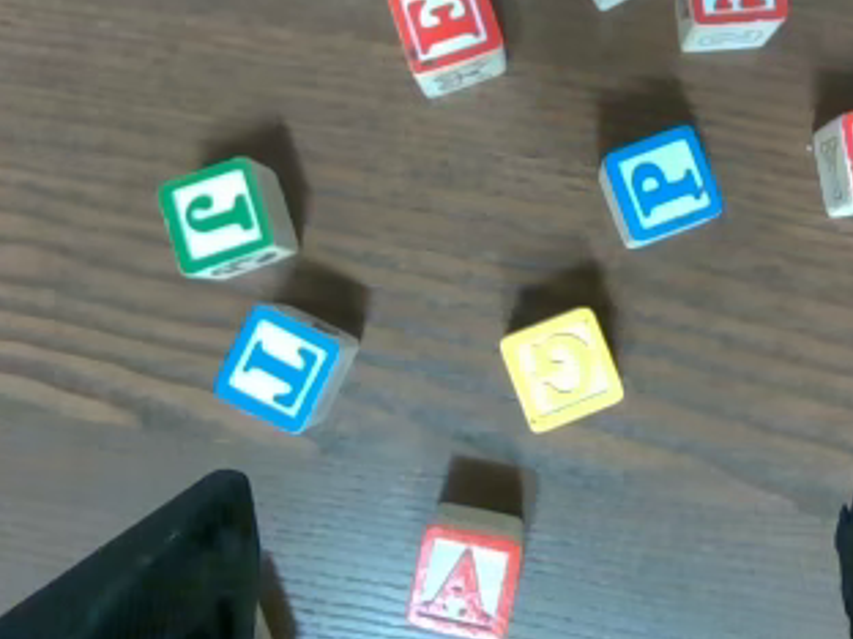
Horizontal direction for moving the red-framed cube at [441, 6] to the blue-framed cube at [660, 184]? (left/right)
Right

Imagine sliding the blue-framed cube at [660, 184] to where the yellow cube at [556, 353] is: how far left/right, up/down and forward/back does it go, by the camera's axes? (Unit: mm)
32 millimeters to the left; 51 millimeters down; 6 millimeters back

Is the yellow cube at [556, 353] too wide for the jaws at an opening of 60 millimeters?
No

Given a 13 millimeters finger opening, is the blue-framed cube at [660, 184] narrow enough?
No

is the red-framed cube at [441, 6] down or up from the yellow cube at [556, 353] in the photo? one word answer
Up

